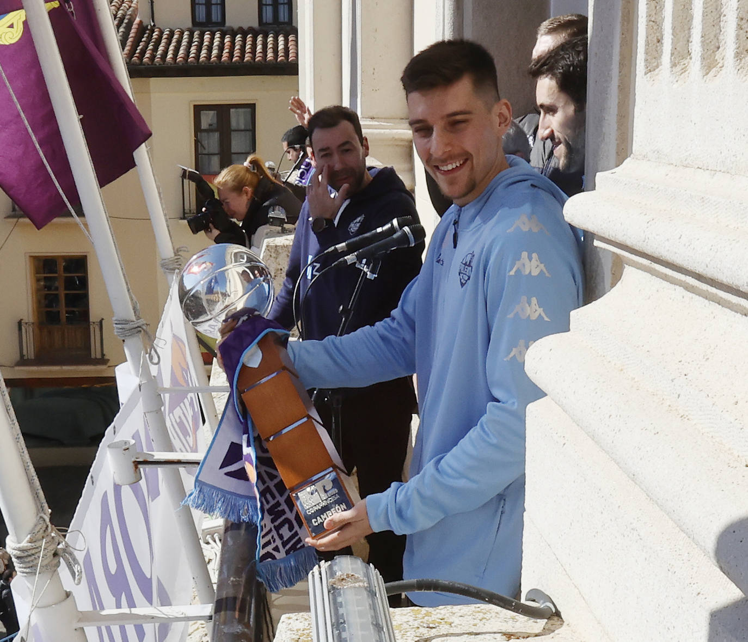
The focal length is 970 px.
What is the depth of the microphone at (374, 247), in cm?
242.0
